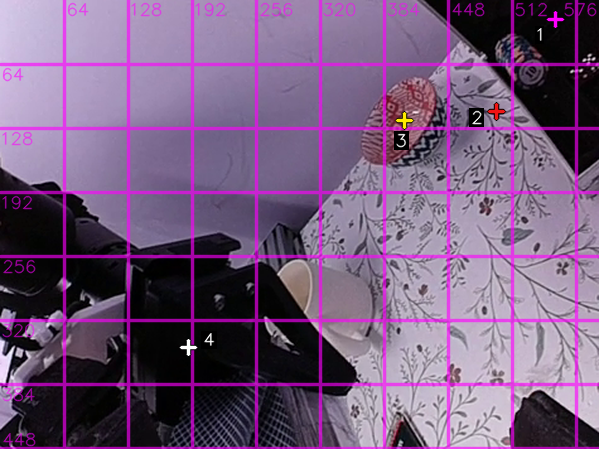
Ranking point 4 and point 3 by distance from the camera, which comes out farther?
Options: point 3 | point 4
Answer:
point 3
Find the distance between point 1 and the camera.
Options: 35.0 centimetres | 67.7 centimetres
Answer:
35.0 centimetres
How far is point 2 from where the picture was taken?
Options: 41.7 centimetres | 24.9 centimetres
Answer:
41.7 centimetres
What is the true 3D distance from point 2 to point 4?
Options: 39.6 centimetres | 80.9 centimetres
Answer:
39.6 centimetres
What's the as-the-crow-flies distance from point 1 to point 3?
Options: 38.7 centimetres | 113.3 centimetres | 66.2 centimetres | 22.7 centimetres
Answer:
22.7 centimetres
